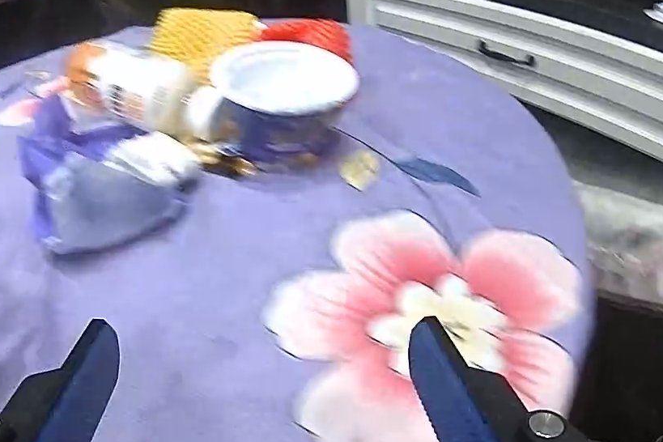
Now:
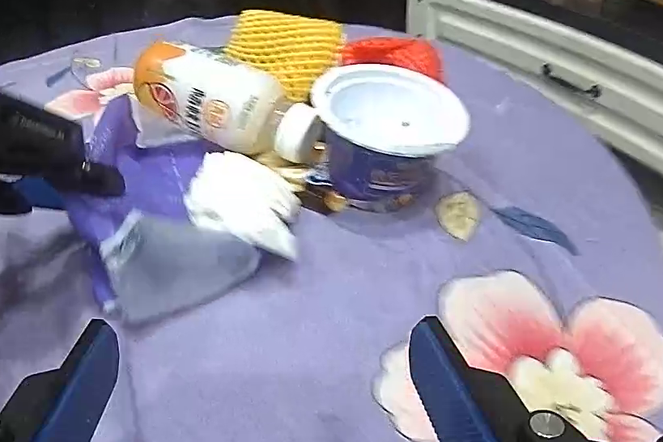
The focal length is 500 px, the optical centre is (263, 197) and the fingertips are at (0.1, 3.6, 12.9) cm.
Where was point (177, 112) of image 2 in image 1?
[104, 106]
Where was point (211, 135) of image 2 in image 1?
[134, 122]
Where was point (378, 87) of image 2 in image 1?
[274, 61]
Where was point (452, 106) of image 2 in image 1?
[341, 70]
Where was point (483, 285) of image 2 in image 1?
[375, 225]
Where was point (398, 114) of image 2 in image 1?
[291, 82]
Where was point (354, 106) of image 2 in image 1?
[252, 79]
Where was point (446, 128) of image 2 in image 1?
[333, 89]
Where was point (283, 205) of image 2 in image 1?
[188, 169]
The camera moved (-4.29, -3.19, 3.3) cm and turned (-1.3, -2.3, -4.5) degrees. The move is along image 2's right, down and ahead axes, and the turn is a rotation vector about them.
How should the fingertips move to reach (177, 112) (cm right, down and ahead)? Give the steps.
Match in image 1: (104, 106)
Lens distortion: too large to triangulate
Depth by eye ~ 34.9 cm
Right of the camera = (x - centre x) * depth / focal length = (177 - 263) * 34.9 / 500 = -6.0 cm
Down from the camera = (y - centre y) * depth / focal length = (112 - 197) * 34.9 / 500 = -5.9 cm
Offset = (right, down, depth) - fingertips = (-6.0, -5.9, 34.9) - (0.1, 3.6, 12.9) = (-6.1, -9.5, 22.0) cm
If I closed now, would that point be between the fingertips? no
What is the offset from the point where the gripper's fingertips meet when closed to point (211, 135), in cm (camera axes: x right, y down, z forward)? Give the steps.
Match in image 1: (134, 122)
Lens distortion: too large to triangulate
Depth by eye ~ 34.1 cm
Right of the camera = (x - centre x) * depth / focal length = (211 - 263) * 34.1 / 500 = -3.5 cm
Down from the camera = (y - centre y) * depth / focal length = (135 - 197) * 34.1 / 500 = -4.2 cm
Offset = (right, down, depth) - fingertips = (-3.5, -4.2, 34.1) - (0.1, 3.6, 12.9) = (-3.6, -7.8, 21.2) cm
If I closed now, would that point be between the fingertips? no
